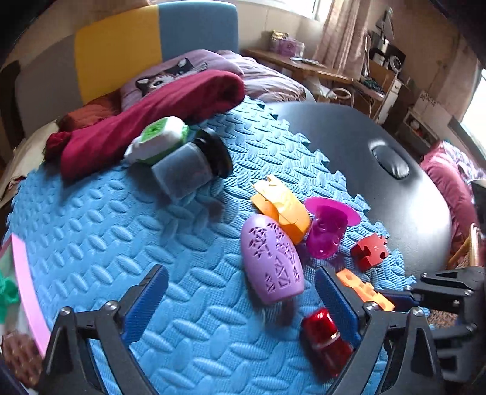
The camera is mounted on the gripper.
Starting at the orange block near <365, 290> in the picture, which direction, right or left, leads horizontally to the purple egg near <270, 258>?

Left.

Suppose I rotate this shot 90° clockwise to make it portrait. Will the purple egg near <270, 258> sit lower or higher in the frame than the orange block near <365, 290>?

Higher.

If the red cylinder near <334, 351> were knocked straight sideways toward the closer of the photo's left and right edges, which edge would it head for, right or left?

Right.

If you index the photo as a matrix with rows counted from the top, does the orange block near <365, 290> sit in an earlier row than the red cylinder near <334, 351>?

Yes.

